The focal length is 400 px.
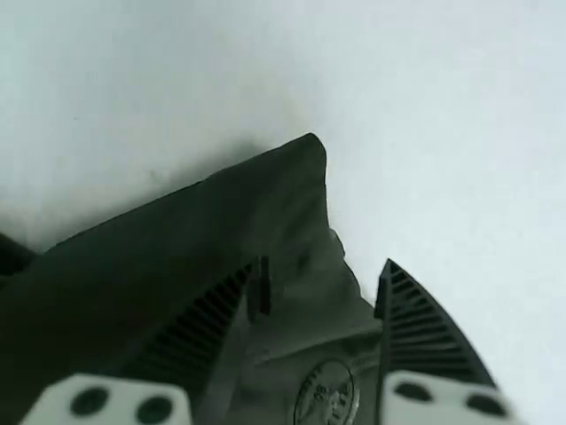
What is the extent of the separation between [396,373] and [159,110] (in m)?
0.139

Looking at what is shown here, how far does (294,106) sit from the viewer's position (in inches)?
6.76

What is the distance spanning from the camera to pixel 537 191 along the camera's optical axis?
0.175 m

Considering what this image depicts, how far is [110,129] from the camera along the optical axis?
0.560 feet

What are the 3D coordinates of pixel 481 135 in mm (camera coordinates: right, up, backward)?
(87, 34, -173)

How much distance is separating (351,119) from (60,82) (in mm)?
123

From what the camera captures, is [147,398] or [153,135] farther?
[153,135]

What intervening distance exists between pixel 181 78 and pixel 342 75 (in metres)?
0.069

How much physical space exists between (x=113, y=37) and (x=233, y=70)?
0.168 feet

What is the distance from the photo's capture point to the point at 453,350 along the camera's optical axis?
86mm

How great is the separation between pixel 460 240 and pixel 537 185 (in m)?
0.041

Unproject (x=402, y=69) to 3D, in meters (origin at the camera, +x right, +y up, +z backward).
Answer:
(0.051, 0.062, -0.172)

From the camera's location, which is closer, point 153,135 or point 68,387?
point 68,387

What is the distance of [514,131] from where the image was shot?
17.4cm

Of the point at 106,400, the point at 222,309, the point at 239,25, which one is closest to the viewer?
the point at 106,400

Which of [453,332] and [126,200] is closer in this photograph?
[453,332]

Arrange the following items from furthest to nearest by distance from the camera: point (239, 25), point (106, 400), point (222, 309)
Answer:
point (239, 25)
point (222, 309)
point (106, 400)

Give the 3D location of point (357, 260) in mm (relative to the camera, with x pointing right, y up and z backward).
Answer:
(32, -21, -174)

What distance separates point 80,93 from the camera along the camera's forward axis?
0.558 ft

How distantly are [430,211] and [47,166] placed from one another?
0.541ft

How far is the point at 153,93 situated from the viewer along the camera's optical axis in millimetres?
170

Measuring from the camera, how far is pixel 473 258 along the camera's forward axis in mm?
175

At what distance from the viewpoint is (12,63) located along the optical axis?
6.66 inches
